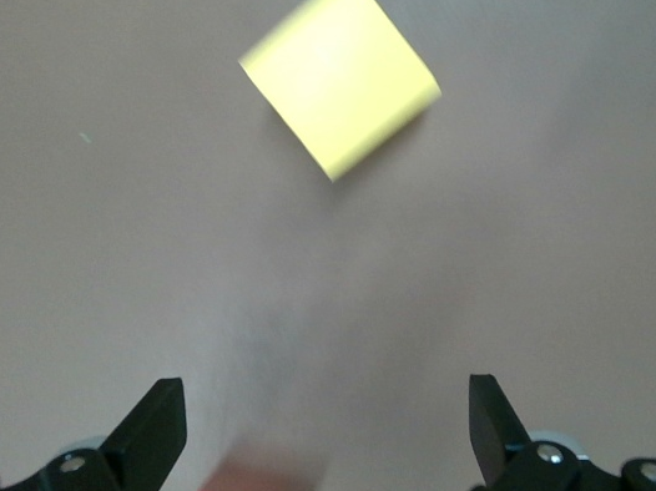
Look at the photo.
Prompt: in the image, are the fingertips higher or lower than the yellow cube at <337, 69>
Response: lower

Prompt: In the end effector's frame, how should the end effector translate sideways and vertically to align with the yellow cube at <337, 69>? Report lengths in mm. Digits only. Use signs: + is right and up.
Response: 1, 115

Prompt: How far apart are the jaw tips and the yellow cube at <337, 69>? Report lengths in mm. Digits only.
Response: 132

